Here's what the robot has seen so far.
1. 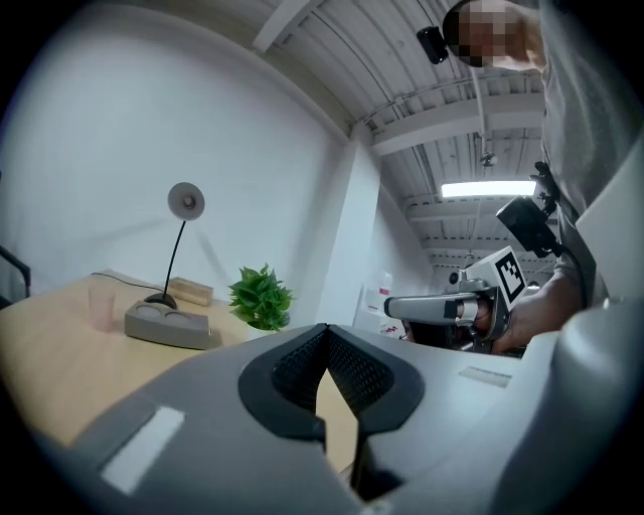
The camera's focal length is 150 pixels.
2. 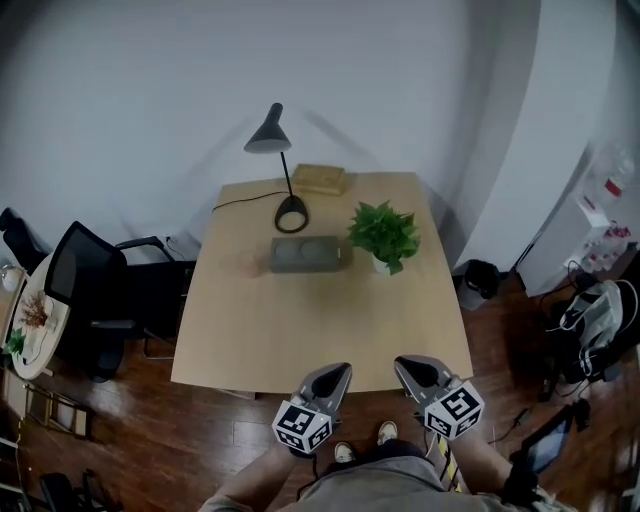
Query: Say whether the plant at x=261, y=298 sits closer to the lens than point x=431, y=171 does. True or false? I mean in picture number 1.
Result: true
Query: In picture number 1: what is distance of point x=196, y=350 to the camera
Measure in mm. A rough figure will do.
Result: 309 millimeters
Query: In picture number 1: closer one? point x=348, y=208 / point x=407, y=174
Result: point x=348, y=208
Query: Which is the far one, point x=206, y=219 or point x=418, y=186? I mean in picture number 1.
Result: point x=418, y=186
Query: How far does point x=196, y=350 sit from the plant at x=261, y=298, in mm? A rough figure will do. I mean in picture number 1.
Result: 248 millimeters
